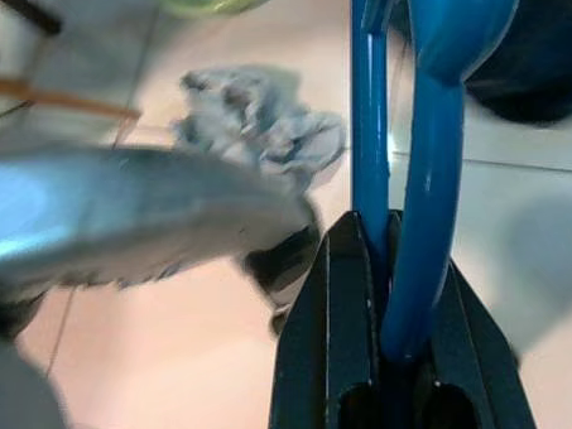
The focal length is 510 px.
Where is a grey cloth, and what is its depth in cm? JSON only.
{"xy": [243, 121], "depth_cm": 88.5}
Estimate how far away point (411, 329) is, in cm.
6.7
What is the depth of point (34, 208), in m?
0.260
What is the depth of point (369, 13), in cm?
11.2
